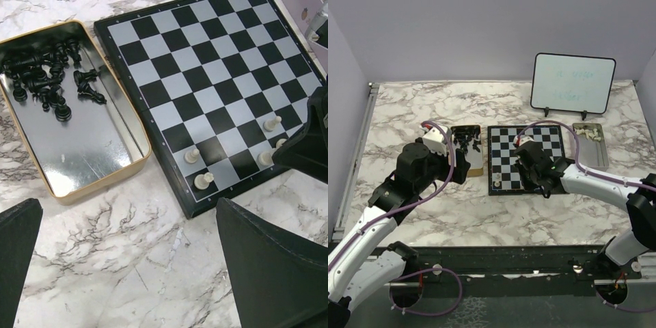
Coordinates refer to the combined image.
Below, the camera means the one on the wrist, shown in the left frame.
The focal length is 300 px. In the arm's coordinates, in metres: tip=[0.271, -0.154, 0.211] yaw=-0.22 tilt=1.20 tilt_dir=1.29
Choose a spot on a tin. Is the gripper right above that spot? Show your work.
Tin: pixel (95, 147)
Going straight down, the gripper lands at: (108, 239)
Offset right in the picture ≈ -0.019 m
Offset up in the picture ≈ 0.108 m
Picture right, in the arm's axes = (cos(yaw), sin(yaw)) = (cos(-0.22), sin(-0.22)) = (0.976, -0.218)
Picture up, in the arm's axes = (-sin(yaw), cos(yaw)) = (0.218, 0.976)
Move = offset right * picture right + offset up * picture up = -0.019 * (0.976, -0.218) + 0.108 * (0.218, 0.976) = (0.005, 0.110) m
Goal = tip + move = (0.271, -0.154) + (0.005, 0.110) = (0.276, -0.044) m
Length of the move = sqrt(0.005^2 + 0.110^2) = 0.110 m
Lined up (within 0.02 m)? 0.110 >= 0.02, so no
